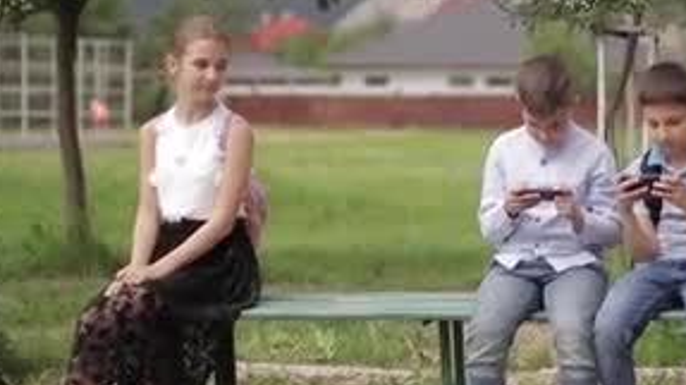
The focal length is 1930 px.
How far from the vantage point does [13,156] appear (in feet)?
116

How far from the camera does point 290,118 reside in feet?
233

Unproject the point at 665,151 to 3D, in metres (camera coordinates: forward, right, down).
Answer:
(6.06, 1.02, -0.13)

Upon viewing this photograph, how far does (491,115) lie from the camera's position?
6662cm

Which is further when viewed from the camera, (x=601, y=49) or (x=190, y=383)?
(x=601, y=49)

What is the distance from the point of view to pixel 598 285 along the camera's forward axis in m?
6.06

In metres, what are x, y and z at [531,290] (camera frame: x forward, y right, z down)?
(6.11, 0.60, 0.31)

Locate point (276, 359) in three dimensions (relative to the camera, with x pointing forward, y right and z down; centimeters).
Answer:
(853, -29, 74)

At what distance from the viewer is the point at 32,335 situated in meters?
9.45

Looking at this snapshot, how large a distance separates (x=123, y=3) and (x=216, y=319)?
73331mm

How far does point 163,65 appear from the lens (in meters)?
6.82

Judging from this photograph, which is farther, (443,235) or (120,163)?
(120,163)

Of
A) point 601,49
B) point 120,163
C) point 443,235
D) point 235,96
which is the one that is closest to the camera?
point 601,49

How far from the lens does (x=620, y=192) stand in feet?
19.3

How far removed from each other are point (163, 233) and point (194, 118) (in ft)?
1.31

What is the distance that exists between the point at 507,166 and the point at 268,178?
878 inches

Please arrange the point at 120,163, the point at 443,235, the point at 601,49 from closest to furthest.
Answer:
the point at 601,49
the point at 443,235
the point at 120,163

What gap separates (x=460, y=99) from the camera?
222 ft

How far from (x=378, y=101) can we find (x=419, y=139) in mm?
18398

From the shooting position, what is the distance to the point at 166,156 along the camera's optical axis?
21.4 ft

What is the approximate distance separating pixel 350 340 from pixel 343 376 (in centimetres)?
106

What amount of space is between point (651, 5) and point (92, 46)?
33.7m

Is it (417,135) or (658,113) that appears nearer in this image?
(658,113)
